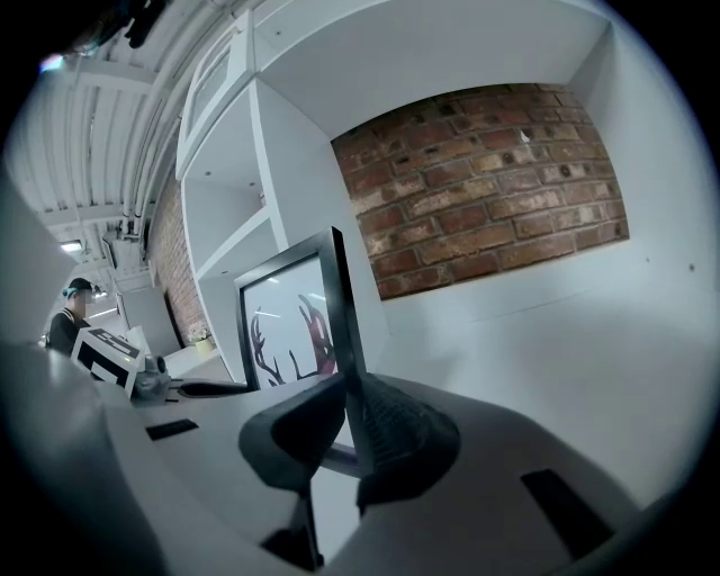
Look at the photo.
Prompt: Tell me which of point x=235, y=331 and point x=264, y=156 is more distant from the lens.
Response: Point x=235, y=331

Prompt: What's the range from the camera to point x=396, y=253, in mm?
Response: 419 mm

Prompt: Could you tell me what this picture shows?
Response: A fisheye view shows a dark gripper at a black-framed antler picture, beside white shelving with brick visible through it.

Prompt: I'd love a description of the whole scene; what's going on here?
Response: This is an indoor space with white shelving, exposed brick and a white ceiling with pipes and beams. In front, a dark two-fingered gripper is at a black picture frame. Farther back on the left, a person in dark clothing and a cap is near a white box with black markings.

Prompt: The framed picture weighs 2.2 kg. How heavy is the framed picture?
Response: It weighs 2.2 kg.

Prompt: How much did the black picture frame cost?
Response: The photo doesn't show its price, so I can't tell.

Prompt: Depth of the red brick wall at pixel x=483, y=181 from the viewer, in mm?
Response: 303 mm

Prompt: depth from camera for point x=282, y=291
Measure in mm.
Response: 144 mm

